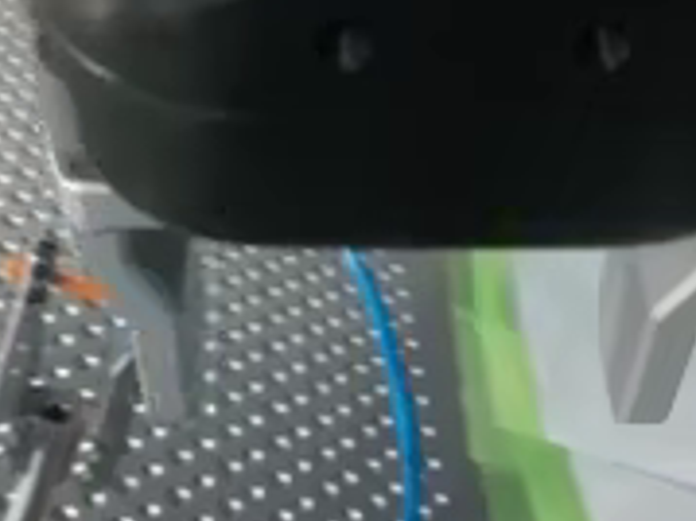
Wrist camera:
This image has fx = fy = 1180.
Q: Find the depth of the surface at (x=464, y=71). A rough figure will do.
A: 8 centimeters
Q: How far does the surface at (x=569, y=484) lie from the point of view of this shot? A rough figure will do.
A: 52 centimeters
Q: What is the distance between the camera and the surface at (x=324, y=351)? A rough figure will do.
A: 53 centimeters
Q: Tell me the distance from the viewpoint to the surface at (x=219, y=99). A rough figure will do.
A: 8 centimeters
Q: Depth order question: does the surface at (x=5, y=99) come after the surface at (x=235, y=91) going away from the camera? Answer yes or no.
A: Yes
